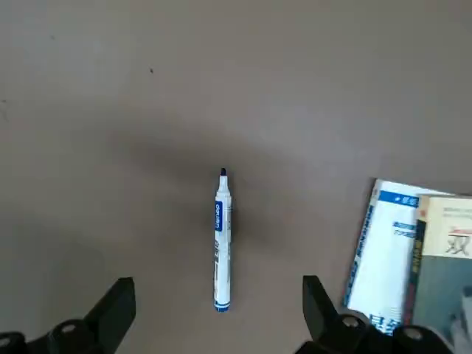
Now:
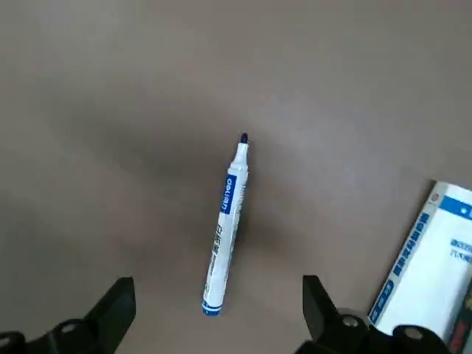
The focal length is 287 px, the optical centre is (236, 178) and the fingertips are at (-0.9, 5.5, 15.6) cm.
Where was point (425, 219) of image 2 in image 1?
[371, 210]
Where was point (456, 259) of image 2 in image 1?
[400, 236]
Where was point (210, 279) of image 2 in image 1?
[217, 282]
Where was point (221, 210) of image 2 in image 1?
[215, 229]
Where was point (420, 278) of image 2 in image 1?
[376, 255]
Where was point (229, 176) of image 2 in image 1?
[217, 202]
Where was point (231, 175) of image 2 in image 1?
[218, 201]
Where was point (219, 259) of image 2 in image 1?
[220, 267]
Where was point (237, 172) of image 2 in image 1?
[222, 198]
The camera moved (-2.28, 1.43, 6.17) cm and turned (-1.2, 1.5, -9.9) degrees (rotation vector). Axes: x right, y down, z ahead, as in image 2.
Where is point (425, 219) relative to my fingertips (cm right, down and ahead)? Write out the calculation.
In image 1: (371, 210)
Lens distortion: small
With the camera's turn undone = (371, 210) rotated by (1.2, -1.5, 9.9) degrees = (355, 225)
Shift in x = 355 - 425 = -70 px
Pixels from centre = 355 - 236 = 119 px
Depth = (focal length · move right - pixels from centre · move ahead) / shift = (287 · (-2.28) - 119 · 6.17) / (-70) = (-654.36 - 734.23) / (-70) = -1388.59 / (-70) = 19.8 cm
Right of the camera ≈ 13.2 cm
Down from the camera ≈ 2.9 cm
Offset = (right, down, depth) - fingertips = (13.2, 2.9, 19.8) - (-0.9, 5.5, 15.6) = (14.1, -2.6, 4.2) cm
Would the fingertips close on that exact spot? no
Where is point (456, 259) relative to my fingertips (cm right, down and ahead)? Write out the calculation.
In image 1: (400, 236)
Lens distortion: small
With the camera's turn undone = (400, 236) rotated by (1.2, -1.5, 9.9) degrees = (378, 255)
Shift in x = 378 - 456 = -78 px
Pixels from centre = 378 - 236 = 142 px
Depth = (focal length · move right - pixels from centre · move ahead) / shift = (287 · (-2.28) - 142 · 6.17) / (-78) = (-654.36 - 876.14) / (-78) = -1530.5 / (-78) = 19.6 cm
Right of the camera ≈ 15.2 cm
Down from the camera ≈ 5.6 cm
Offset = (right, down, depth) - fingertips = (15.2, 5.6, 19.6) - (-0.9, 5.5, 15.6) = (16.1, 0.1, 4.0) cm
Would the fingertips close on that exact spot? no
